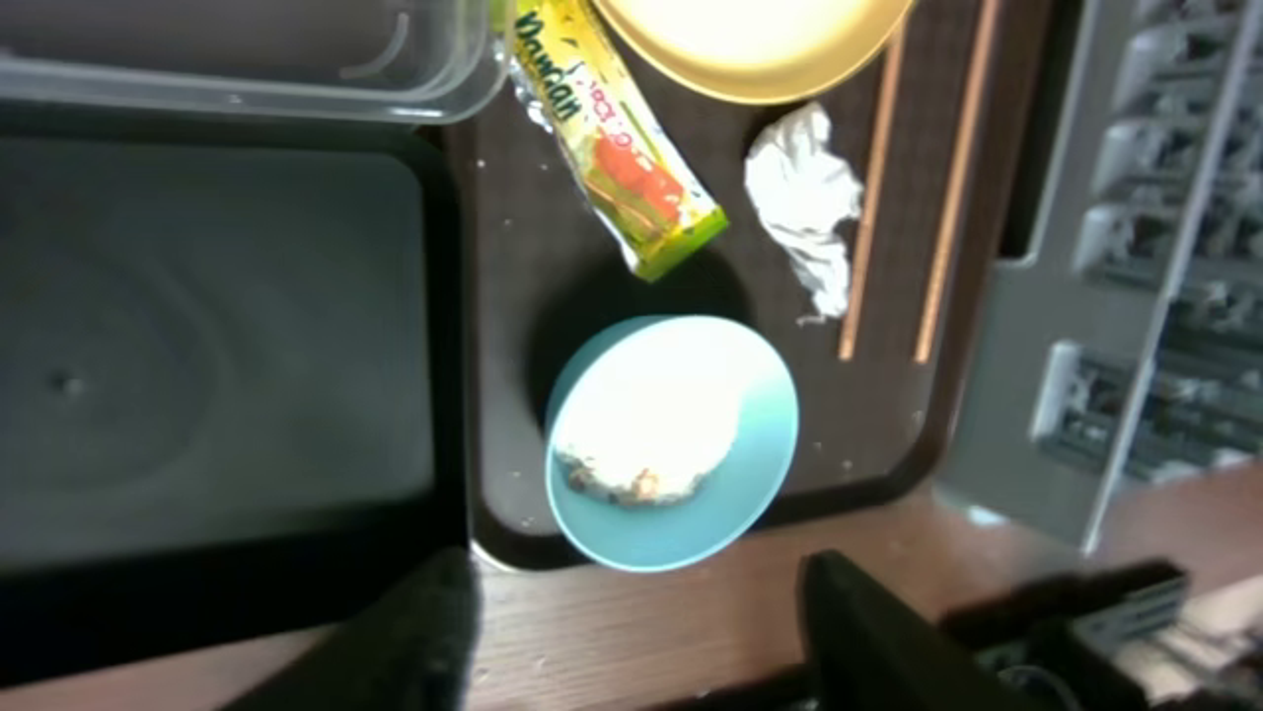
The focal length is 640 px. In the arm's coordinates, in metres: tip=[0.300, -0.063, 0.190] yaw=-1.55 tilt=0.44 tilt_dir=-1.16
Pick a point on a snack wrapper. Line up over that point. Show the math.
Snack wrapper: at (660, 214)
Where the gripper would land: (448, 318)
Gap right in the picture ~ 0.092 m
Gap up in the picture ~ 0.039 m
Picture right, in the arm's axes = (cos(yaw), sin(yaw)) = (cos(-1.55), sin(-1.55)) = (0.021, -1.000)
Picture up, in the arm's axes = (-sin(yaw), cos(yaw)) = (1.000, 0.021)
Move = gap right * picture right + gap up * picture up = 0.092 * (0.021, -1.000) + 0.039 * (1.000, 0.021) = (0.041, -0.091) m
New position = tip + move = (0.300, -0.063) + (0.041, -0.091) = (0.341, -0.154) m
Length of the move = sqrt(0.041**2 + (-0.091)**2) = 0.100 m
Lined up already (within 0.02 m)? 0.100 >= 0.02, so no
